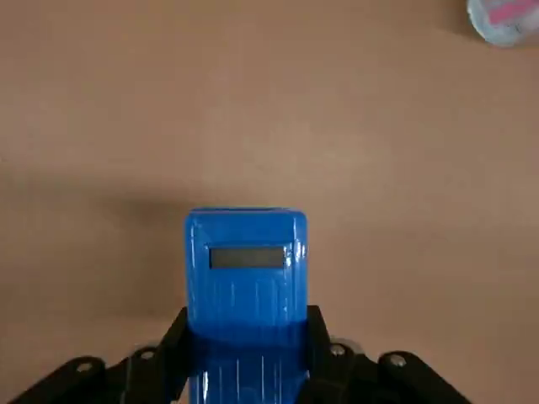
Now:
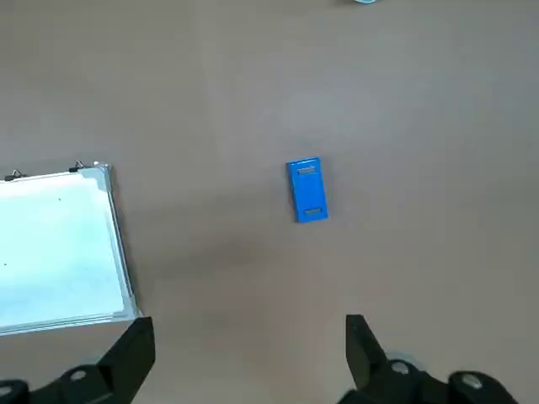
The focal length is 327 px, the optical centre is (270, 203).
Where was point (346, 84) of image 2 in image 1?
[424, 145]
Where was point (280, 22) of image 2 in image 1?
[356, 13]
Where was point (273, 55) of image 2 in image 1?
[330, 58]
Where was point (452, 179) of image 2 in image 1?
[526, 333]
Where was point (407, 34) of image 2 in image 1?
[527, 103]
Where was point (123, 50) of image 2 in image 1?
out of view
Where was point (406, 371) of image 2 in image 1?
on the gripper
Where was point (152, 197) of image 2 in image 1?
[35, 224]
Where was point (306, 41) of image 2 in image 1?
[387, 58]
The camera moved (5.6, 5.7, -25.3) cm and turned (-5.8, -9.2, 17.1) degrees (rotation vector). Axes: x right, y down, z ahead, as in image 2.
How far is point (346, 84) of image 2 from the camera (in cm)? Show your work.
In image 1: (424, 145)
Lens distortion: small
Corrected for the turn = (424, 145) rotated by (5.8, 9.2, -17.1) degrees = (466, 46)
Disparity in x = 466 - 346 = 120 px
Pixels from centre = 466 - 270 = 196 px
Depth = (focal length * move right - pixels from centre * move ahead) / disparity = (327 * 5.6 - 196 * (-25.3)) / 120 = (1831.2 - (-4958.8)) / 120 = 6790 / 120 = 56.6 cm
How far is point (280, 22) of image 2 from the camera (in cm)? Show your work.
In image 1: (356, 13)
Lens distortion: small
Corrected for the turn = (356, 13) rotated by (5.8, 9.2, -17.1) degrees = (349, -72)
Disparity in y = -72 - 22 = -94 px
Pixels from centre = -72 - 203 = -275 px
Depth = (focal length * move down - pixels from centre * move ahead) / disparity = (327 * 5.7 - (-275) * (-25.3)) / (-94) = (1863.9 - 6957.5) / (-94) = -5093.6 / (-94) = 54.2 cm
